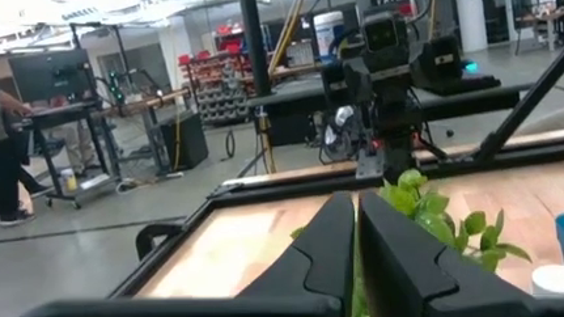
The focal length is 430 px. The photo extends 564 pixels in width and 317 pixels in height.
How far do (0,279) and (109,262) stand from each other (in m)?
0.75

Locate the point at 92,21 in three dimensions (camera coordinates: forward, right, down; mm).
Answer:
(4837, -2118, -1540)

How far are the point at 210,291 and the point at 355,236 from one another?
51.1 centimetres

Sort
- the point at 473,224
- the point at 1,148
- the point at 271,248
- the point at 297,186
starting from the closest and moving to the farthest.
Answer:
the point at 473,224
the point at 271,248
the point at 297,186
the point at 1,148

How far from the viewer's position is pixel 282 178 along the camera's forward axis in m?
0.88

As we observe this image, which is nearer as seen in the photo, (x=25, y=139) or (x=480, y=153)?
(x=480, y=153)

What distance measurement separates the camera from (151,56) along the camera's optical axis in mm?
4811

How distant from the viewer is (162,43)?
482.8 centimetres

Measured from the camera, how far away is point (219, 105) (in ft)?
15.68

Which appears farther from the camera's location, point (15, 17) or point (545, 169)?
point (15, 17)

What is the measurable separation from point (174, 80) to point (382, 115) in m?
4.57

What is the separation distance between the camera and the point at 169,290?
0.60 metres

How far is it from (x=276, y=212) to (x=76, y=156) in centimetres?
381.9

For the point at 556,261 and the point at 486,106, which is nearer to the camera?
the point at 556,261

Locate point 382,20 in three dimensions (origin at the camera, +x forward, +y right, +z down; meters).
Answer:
(0.557, 0.137, -0.188)

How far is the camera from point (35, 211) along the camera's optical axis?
13.356 ft

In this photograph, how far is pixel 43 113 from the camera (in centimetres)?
372.9

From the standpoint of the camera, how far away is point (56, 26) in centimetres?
480.3

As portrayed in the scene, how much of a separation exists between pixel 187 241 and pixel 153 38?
14.754 ft

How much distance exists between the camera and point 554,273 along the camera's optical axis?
307 millimetres

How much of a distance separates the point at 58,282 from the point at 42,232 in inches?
41.55

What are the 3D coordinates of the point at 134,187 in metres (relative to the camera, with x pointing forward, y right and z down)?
(4.039, -1.352, 0.265)

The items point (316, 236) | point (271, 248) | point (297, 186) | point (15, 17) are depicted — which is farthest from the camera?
point (15, 17)
